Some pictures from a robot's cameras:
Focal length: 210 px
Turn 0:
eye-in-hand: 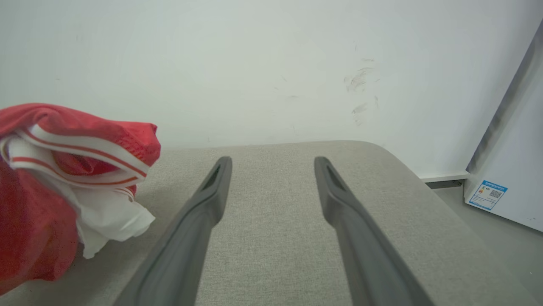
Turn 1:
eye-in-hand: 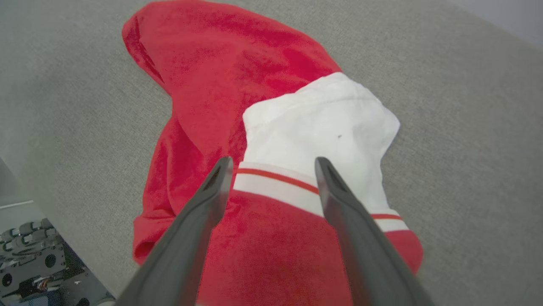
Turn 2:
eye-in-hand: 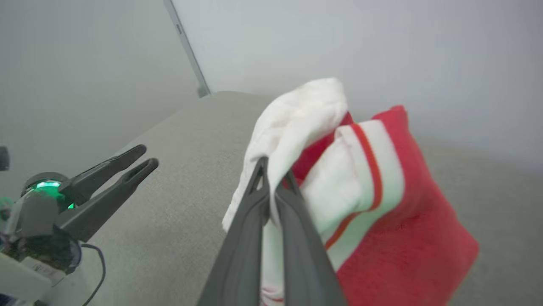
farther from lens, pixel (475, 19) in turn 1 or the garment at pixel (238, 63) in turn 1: pixel (475, 19) in turn 1
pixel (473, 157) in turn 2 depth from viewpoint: 31 cm
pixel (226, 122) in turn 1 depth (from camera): 17 cm
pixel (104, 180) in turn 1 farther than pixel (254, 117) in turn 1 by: 5 cm
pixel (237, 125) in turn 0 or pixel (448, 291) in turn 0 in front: pixel (448, 291) in turn 0
